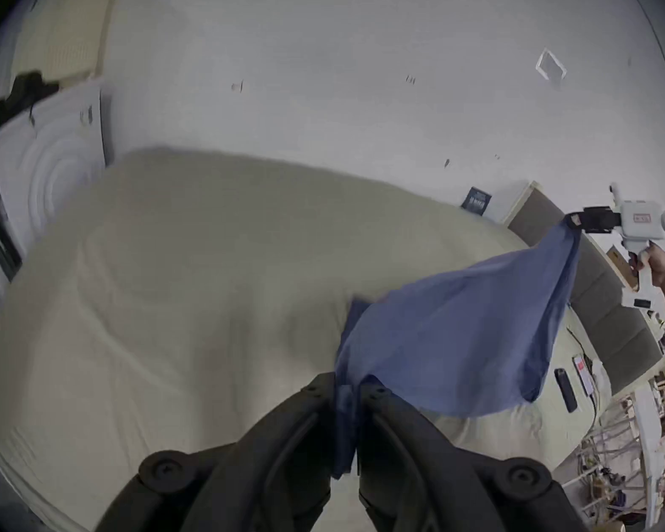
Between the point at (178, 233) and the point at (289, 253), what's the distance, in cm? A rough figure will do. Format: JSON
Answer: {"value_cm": 26}
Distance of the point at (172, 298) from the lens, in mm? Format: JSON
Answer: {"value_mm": 366}
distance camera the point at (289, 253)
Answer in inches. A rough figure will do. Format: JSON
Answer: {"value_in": 21}
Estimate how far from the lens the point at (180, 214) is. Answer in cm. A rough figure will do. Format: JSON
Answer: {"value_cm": 52}
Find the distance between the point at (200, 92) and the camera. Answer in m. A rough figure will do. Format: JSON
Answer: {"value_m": 0.70}
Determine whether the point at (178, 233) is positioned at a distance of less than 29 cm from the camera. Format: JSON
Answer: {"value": false}
